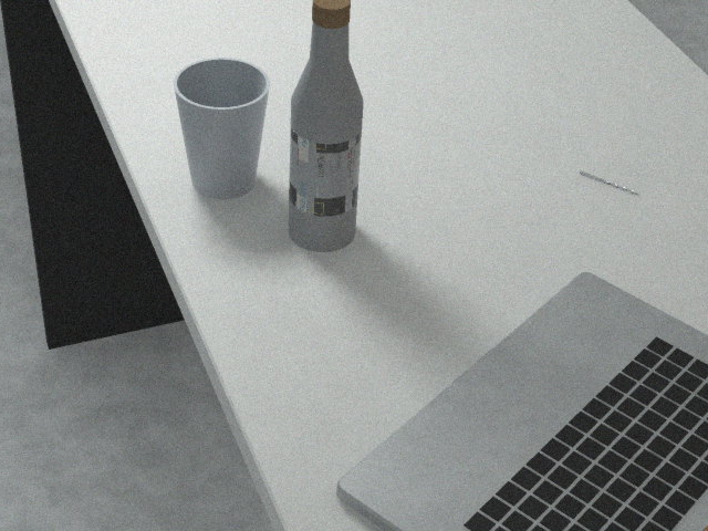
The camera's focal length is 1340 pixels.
> what is distance between the cup at x=222, y=131 and pixel x=538, y=386
about 0.354 meters
> Any idea how far the laptop at x=602, y=431 is from the bottle at x=325, y=136?
about 0.324 meters
> what depth is pixel x=617, y=425 at
about 1.009 meters
> What's the distance from my viewpoint to pixel x=335, y=141?
about 1.096 meters
> Tell me the distance from the camera to the cup at x=222, y=131.
about 1.161 meters
> What's the range from the camera to the bottle at x=325, y=136?
about 1.092 meters
> How far is it from pixel x=23, y=59 over to pixel x=335, y=141?
about 1.052 meters
> checking depth order, pixel x=204, y=518 or pixel x=538, y=386 nearer the camera?
pixel x=538, y=386
